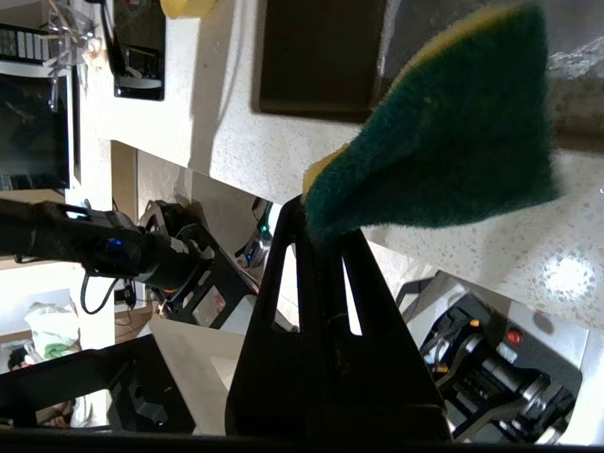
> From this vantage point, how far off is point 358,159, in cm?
9.6 centimeters
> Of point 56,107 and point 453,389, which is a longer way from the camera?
point 56,107
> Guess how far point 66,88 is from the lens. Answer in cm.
121.2 centimeters
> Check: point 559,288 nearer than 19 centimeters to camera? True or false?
false
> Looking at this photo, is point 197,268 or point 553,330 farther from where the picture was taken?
point 553,330
